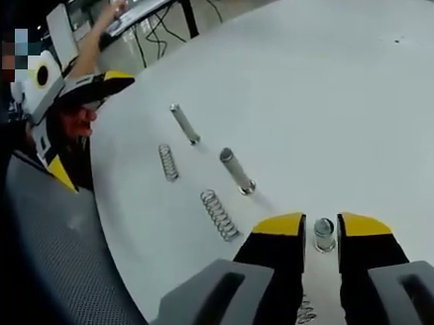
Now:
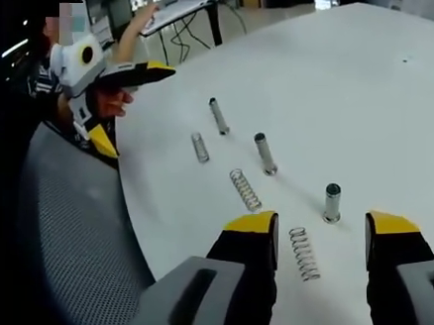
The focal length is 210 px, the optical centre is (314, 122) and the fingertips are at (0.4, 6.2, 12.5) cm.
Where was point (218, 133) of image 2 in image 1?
[189, 142]
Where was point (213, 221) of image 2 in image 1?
[188, 252]
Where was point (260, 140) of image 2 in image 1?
[227, 157]
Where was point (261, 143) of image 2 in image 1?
[228, 161]
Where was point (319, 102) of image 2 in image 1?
[301, 96]
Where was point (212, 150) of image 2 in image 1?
[182, 164]
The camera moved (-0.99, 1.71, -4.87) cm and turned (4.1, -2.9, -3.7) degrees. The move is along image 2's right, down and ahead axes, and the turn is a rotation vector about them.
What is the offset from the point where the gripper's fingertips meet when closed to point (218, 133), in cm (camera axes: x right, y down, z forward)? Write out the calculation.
In image 1: (189, 142)
Lens distortion: too large to triangulate
Depth ≈ 28.8 cm
Right of the camera ≈ -14.2 cm
Down from the camera ≈ 1.6 cm
Offset = (right, down, depth) − fingertips = (-14.2, 1.6, 28.8) − (0.4, 6.2, 12.5) = (-14.6, -4.6, 16.3) cm
Is that point where the fingertips would close? no
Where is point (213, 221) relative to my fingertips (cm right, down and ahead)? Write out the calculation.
In image 1: (188, 252)
Lens distortion: too large to triangulate
Depth ≈ 18.6 cm
Right of the camera ≈ -10.7 cm
Down from the camera ≈ 10.5 cm
Offset = (right, down, depth) − fingertips = (-10.7, 10.5, 18.6) − (0.4, 6.2, 12.5) = (-11.1, 4.3, 6.1) cm
Is that point where the fingertips would close? no
